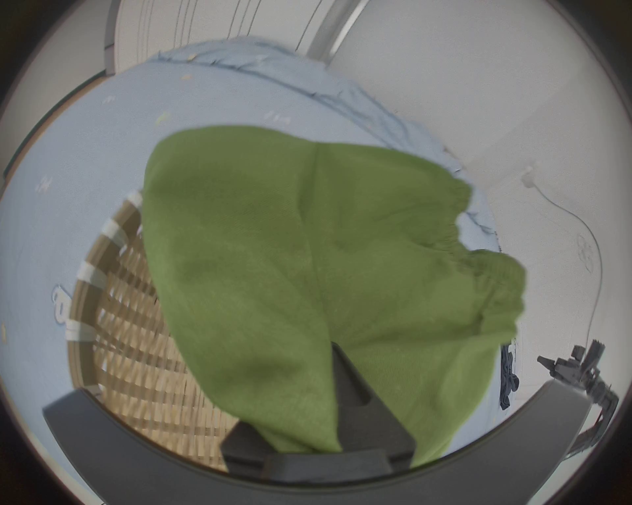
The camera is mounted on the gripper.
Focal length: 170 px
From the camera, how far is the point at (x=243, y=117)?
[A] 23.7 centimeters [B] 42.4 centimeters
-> A
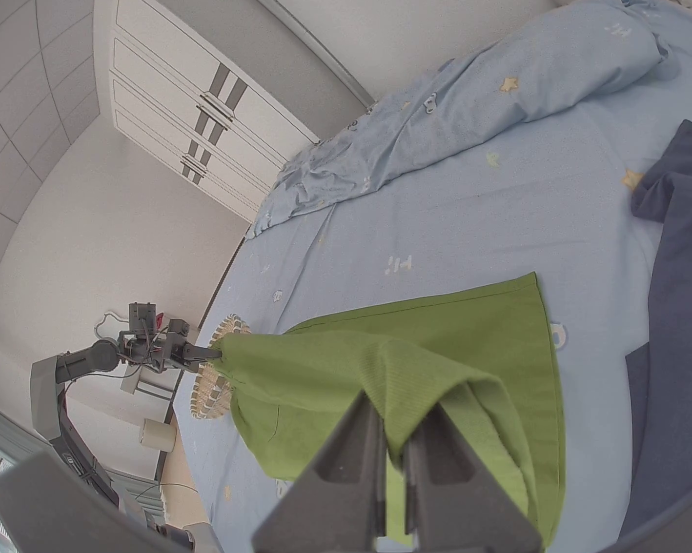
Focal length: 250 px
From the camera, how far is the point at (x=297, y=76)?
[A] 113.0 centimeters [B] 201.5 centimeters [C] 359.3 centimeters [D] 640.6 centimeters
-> A
